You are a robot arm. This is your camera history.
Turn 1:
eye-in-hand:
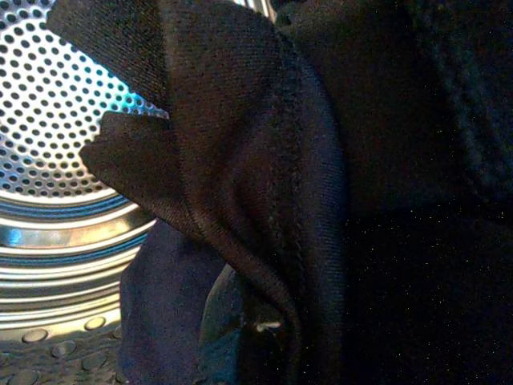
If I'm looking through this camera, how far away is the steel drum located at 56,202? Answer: 422mm.
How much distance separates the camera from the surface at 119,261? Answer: 441mm.
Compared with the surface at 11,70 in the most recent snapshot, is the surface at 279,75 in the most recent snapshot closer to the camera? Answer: Yes.
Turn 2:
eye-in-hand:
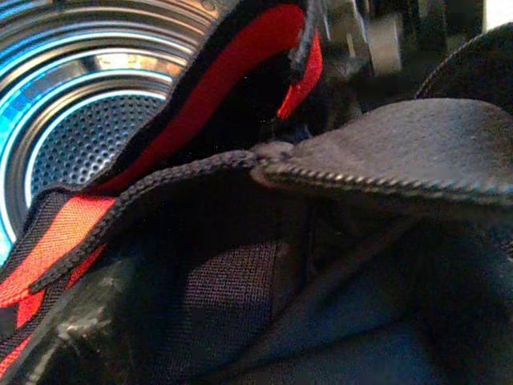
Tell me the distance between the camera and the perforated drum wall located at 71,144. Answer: 516mm.
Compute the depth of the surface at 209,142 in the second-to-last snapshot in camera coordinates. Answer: 59mm.
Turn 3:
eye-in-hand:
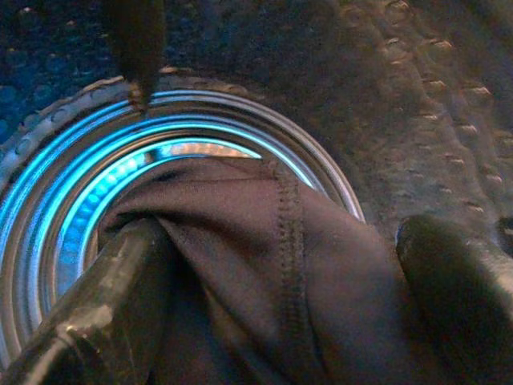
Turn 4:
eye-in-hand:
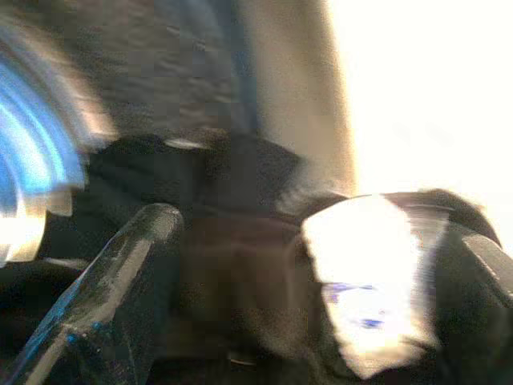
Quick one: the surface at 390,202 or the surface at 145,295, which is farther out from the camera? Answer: The surface at 390,202.
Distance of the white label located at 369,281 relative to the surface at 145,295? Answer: 58mm.
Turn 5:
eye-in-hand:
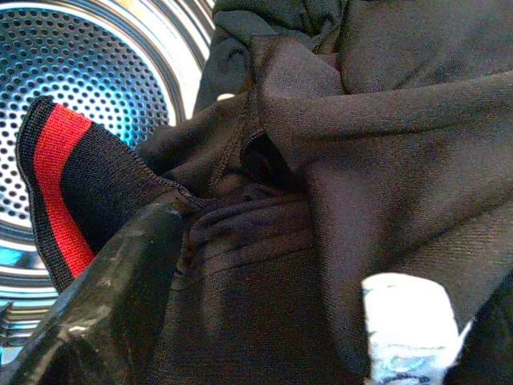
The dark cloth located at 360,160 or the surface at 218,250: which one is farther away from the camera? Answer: The surface at 218,250.
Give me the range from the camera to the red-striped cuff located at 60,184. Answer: 104mm.
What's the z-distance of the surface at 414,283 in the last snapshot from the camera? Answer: 63mm.
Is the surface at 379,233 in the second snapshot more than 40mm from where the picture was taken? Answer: Yes.
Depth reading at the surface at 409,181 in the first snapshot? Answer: 61mm.
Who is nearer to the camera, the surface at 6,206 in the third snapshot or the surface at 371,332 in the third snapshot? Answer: The surface at 371,332 in the third snapshot.
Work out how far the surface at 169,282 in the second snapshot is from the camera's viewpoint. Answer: 78mm.
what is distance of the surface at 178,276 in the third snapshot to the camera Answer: 85mm.
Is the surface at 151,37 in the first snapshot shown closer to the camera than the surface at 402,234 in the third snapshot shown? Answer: Yes.
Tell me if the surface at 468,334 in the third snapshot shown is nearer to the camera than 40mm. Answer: No.
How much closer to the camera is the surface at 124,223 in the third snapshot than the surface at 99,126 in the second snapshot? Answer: 450mm.
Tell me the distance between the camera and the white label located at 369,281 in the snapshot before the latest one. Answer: 89mm.
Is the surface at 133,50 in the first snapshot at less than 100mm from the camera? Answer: Yes.
